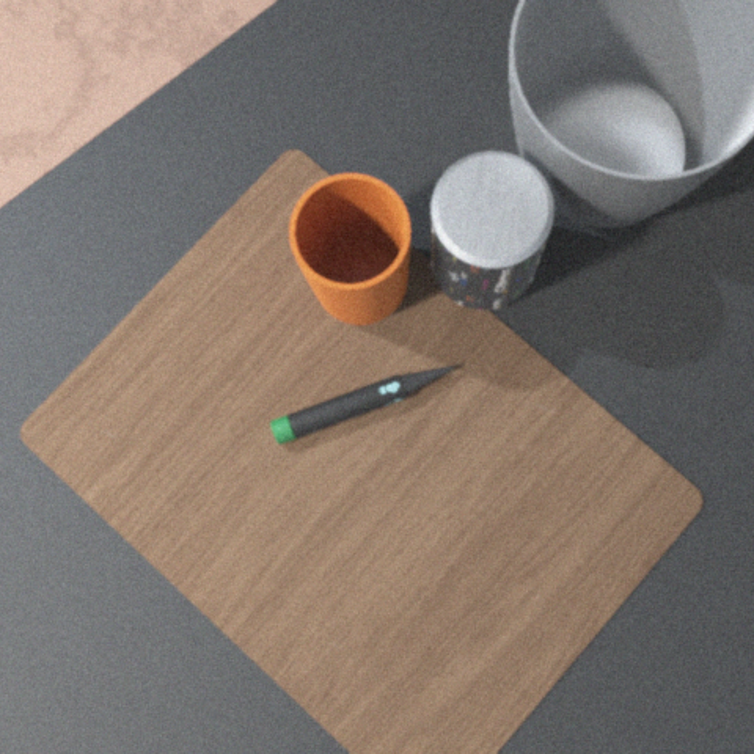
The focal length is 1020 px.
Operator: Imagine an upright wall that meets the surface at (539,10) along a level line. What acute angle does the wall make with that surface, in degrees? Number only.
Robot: 6
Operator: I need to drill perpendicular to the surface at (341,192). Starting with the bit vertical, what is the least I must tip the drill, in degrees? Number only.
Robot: 89
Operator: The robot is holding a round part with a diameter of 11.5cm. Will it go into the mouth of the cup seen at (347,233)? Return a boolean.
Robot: false
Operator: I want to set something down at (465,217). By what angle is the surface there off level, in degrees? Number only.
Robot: 0
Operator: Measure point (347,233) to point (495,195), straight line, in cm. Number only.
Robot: 13.4
